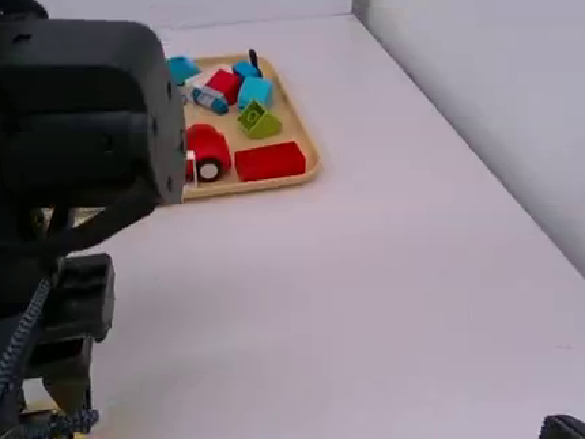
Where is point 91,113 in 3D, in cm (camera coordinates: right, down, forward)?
(-7.0, -3.7, 18.7)

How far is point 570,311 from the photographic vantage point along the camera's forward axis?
434 millimetres

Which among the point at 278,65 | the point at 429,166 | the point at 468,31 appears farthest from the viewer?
the point at 278,65

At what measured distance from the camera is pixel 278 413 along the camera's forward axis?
1.157 feet

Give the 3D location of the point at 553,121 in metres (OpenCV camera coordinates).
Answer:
(0.246, -0.092, 0.513)

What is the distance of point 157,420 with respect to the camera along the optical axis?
1.128 feet

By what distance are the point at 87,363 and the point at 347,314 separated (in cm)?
21.9

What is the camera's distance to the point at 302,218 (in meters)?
0.501

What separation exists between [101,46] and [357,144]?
0.435 m

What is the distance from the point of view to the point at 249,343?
1.293 ft

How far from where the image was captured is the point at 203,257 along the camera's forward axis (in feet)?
1.499

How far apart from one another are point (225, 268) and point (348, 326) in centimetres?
11.5

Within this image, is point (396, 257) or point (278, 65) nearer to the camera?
point (396, 257)

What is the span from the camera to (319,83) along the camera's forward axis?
69.5 cm

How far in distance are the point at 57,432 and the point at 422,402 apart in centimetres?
23.4

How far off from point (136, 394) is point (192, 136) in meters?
0.270

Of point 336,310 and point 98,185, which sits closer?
point 98,185

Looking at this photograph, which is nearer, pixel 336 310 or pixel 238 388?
pixel 238 388

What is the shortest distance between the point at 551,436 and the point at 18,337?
20.9 centimetres

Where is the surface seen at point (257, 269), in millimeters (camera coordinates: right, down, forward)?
(-29, 43, 449)

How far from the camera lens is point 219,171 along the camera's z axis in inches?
20.69

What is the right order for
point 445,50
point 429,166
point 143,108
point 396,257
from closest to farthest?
point 143,108 → point 396,257 → point 429,166 → point 445,50

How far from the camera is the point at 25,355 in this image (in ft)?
0.728
